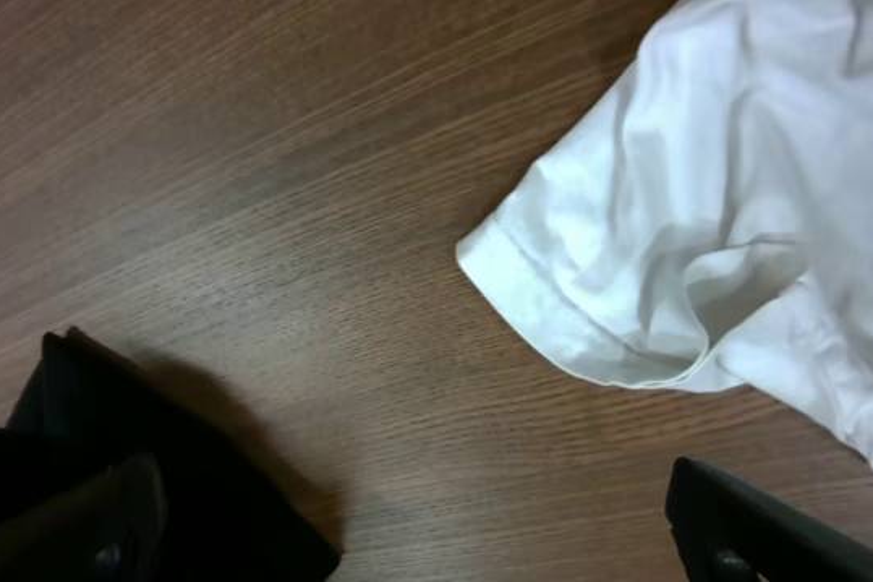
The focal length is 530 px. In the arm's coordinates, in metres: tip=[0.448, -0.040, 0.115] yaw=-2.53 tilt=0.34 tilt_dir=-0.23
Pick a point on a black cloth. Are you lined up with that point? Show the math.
Black cloth: at (93, 419)
Spot straight below the gripper: (498, 321)
Offset right in the picture: about -0.191 m
Offset up in the picture: about -0.057 m
Picture right, in the arm's axes = (cos(yaw), sin(yaw)) = (cos(-2.53), sin(-2.53)) = (-0.819, -0.574)
Picture up, in the arm's axes = (-sin(yaw), cos(yaw)) = (0.574, -0.819)
Move = offset right * picture right + offset up * picture up = -0.191 * (-0.819, -0.574) + (-0.057) * (0.574, -0.819) = (0.124, 0.156) m
Target = tip + move = (0.448, -0.040) + (0.124, 0.156) = (0.572, 0.116) m
Distance to move = sqrt(0.124^2 + 0.156^2) = 0.199 m
Lined up (within 0.02 m)? 0.199 >= 0.02, so no
